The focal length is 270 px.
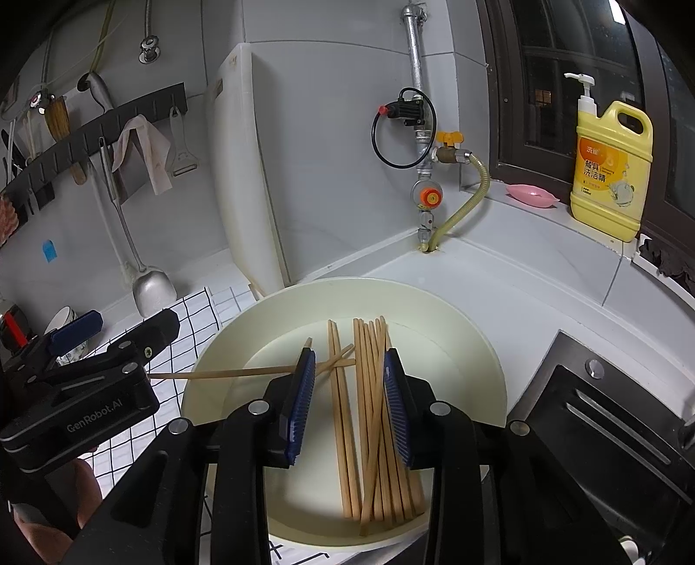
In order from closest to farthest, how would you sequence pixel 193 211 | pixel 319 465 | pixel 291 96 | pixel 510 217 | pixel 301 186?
pixel 319 465
pixel 291 96
pixel 301 186
pixel 510 217
pixel 193 211

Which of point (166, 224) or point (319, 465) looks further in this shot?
point (166, 224)

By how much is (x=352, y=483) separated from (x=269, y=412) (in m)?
0.165

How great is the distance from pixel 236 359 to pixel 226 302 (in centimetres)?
17.9

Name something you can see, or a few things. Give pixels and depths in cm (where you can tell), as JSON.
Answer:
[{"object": "wide cream basin", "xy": [487, 348], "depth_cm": 22.0}, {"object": "dark stove", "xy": [608, 435]}, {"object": "yellow detergent bottle", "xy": [608, 165]}]

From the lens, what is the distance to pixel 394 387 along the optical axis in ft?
0.319

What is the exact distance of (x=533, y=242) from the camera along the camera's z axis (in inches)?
14.28

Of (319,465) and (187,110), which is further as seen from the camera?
(187,110)

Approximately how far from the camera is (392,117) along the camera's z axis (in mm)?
356

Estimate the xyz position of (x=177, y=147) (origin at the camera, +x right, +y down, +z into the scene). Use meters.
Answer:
(-0.319, -0.277, 0.363)

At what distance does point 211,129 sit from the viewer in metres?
0.372

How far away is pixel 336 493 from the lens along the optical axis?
0.184 metres

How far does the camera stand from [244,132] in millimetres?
257

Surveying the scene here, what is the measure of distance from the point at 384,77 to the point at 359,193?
213 millimetres

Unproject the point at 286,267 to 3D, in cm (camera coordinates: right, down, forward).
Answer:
(-9.3, -4.3, 39.3)

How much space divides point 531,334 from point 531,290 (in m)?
0.104

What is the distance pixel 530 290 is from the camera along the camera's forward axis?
39.0cm

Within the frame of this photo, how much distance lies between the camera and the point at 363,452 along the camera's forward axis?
0.691ft
